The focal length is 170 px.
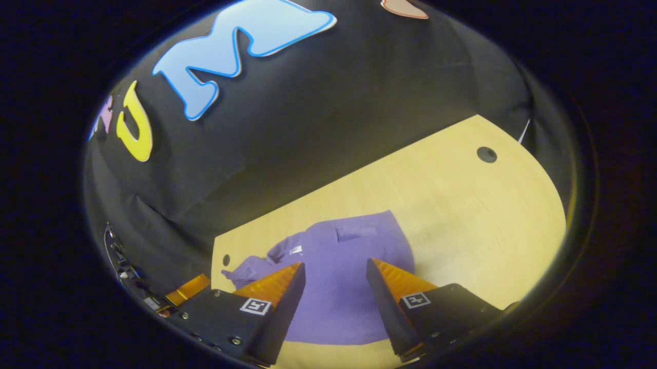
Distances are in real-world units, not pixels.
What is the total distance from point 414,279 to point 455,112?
48.3cm

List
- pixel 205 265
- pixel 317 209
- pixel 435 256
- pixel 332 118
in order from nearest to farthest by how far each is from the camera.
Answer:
pixel 435 256, pixel 332 118, pixel 317 209, pixel 205 265

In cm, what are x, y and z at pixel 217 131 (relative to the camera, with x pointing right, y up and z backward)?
(-24.5, 14.3, -27.9)

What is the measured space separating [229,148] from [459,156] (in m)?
0.543

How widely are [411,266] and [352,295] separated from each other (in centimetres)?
11.5

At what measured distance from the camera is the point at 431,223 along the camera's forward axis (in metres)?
0.259

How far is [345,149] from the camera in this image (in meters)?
0.376

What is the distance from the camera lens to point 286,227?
0.446m

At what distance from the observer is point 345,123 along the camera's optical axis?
0.321m

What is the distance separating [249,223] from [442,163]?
2.123 ft

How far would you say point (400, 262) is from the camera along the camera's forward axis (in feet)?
0.771

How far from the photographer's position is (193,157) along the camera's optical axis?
319 mm

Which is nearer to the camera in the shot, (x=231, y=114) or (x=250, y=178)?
(x=231, y=114)

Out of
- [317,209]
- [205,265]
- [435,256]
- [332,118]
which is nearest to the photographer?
[435,256]

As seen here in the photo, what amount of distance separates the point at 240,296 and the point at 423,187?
35.9 centimetres

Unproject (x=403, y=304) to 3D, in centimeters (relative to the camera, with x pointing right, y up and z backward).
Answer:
(4.1, -7.3, -6.2)

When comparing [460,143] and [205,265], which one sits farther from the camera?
[205,265]

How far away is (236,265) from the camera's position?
0.451m

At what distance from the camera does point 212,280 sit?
46.9cm

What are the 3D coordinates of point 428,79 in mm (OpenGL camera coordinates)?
(224, 280, -239)

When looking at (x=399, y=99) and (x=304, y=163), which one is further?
(x=304, y=163)

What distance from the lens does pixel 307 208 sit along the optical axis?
1.476 ft

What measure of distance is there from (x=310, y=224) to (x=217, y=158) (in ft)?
1.010
